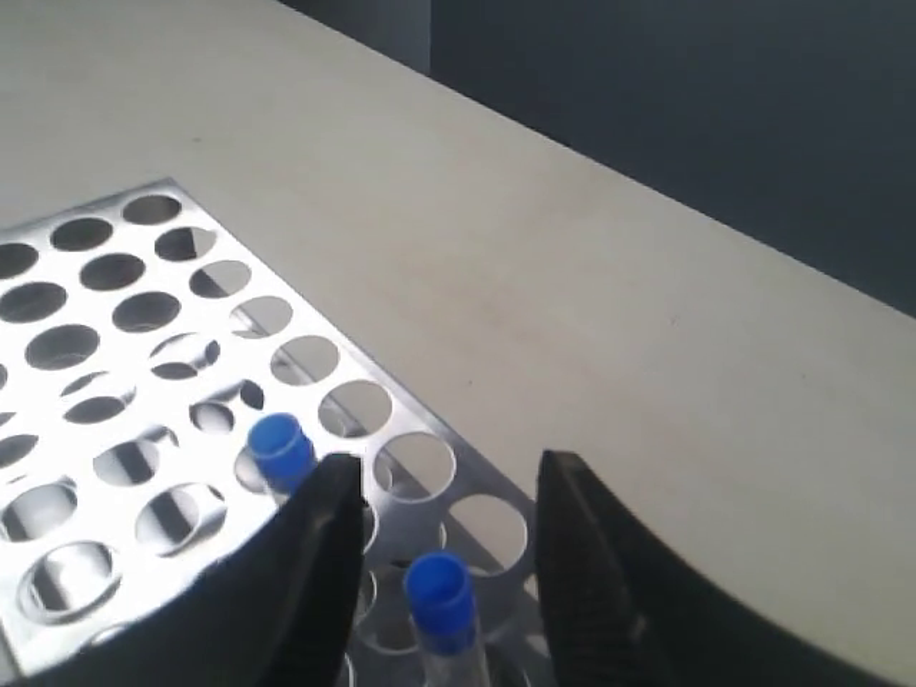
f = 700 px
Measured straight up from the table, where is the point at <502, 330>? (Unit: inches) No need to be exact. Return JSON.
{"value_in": 0}

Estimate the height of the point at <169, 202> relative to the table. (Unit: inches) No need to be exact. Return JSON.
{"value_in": 3}

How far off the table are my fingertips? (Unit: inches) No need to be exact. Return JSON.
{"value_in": 5}

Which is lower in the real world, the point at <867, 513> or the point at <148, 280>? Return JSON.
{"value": "point at <867, 513>"}

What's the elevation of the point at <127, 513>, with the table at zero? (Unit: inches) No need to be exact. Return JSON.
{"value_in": 3}

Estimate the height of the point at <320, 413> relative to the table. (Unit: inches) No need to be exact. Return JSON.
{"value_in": 3}

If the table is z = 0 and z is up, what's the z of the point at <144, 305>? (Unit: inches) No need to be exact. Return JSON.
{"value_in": 3}

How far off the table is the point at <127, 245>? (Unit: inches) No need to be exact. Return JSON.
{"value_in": 3}

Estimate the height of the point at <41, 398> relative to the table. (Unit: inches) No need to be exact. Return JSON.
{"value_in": 3}

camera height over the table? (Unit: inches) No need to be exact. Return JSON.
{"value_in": 9}

